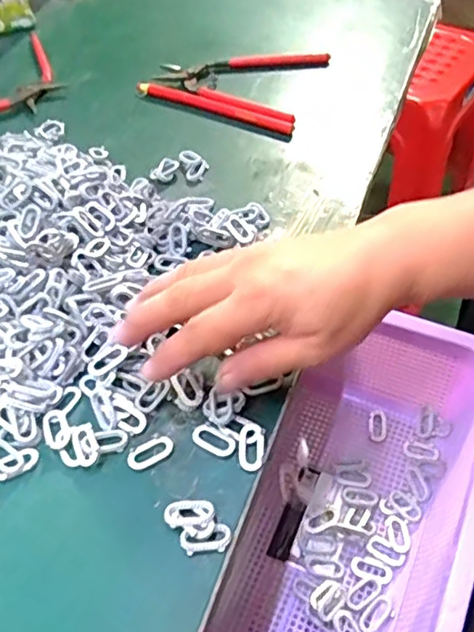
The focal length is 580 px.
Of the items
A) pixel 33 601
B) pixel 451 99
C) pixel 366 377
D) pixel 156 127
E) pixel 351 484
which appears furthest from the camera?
pixel 451 99

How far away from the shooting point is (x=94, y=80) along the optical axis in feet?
1.90

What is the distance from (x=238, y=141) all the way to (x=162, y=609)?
1.177 feet

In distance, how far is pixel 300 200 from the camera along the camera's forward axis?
43.5 centimetres

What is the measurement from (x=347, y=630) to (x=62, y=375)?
22.7cm

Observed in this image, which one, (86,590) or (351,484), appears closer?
(86,590)

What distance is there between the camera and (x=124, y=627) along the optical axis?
0.26m

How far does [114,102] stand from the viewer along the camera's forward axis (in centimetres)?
54.4

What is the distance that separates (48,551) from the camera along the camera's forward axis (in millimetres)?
287

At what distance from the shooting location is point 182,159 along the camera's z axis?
1.545 feet

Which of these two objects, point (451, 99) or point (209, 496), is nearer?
point (209, 496)

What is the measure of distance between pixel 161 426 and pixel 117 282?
96 millimetres

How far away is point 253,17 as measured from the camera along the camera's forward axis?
64.1 cm

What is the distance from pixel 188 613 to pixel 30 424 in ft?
0.44

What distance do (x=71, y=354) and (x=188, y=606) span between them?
0.510ft

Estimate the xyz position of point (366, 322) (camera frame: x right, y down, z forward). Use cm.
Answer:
(6.3, 0.3, 28.0)

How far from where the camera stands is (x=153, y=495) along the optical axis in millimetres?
298

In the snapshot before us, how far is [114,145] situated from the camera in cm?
49.0

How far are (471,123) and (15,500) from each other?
1093mm

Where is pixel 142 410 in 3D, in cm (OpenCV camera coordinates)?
(-5.4, 5.3, 32.6)

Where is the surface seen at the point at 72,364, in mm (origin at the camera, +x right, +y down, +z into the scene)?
(-97, 29, 340)

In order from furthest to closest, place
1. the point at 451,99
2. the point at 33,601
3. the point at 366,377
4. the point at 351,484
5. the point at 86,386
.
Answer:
the point at 451,99, the point at 366,377, the point at 351,484, the point at 86,386, the point at 33,601

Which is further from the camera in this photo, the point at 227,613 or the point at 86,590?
the point at 227,613
